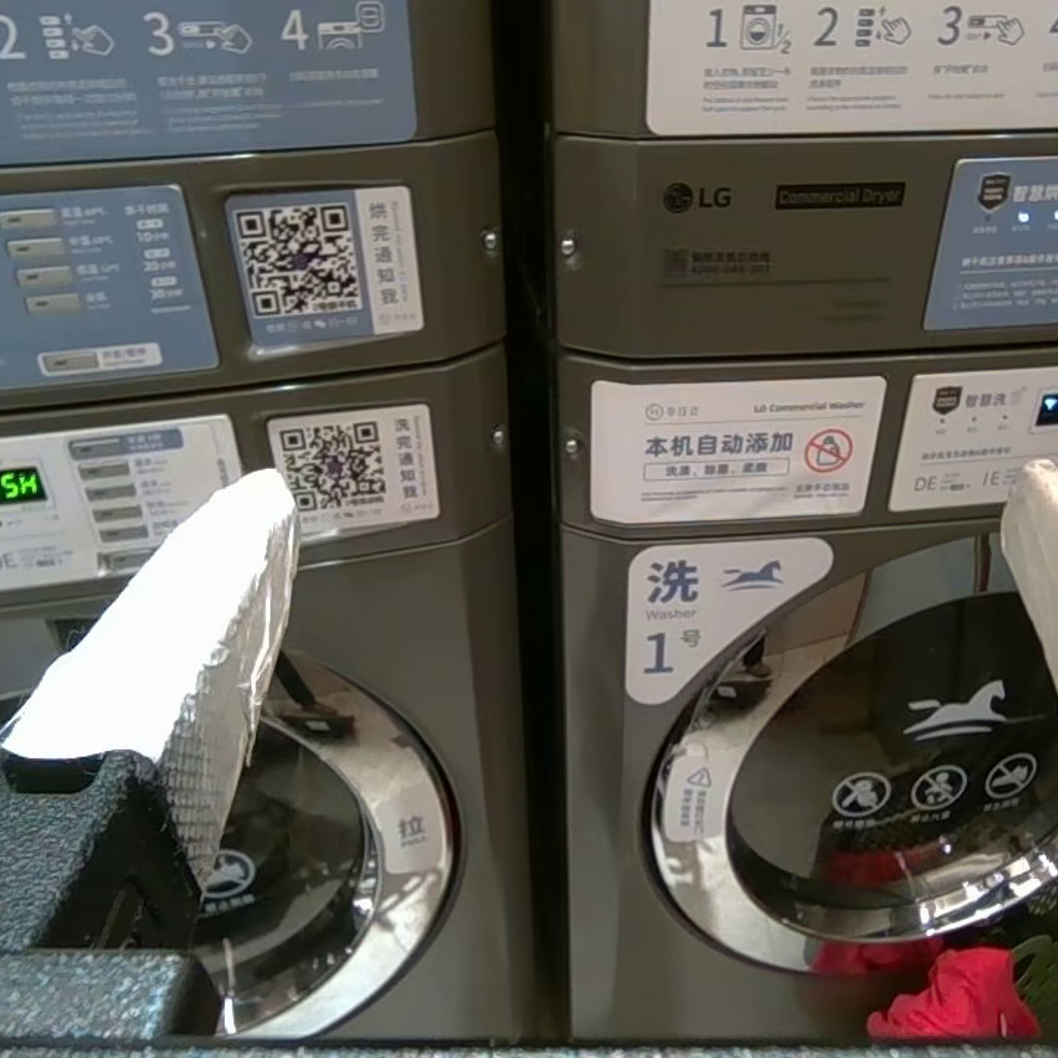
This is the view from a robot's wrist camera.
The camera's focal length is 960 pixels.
Is the QR sticker over 9 centimetres wide? Yes or no?
No.
Toward which side of the frame must the QR sticker be moved to get to the red garment at x=973, y=1008? Say left or right.
right
Moving the QR sticker so it sits at the red garment at x=973, y=1008: farther from the camera, or closer to the camera?
farther
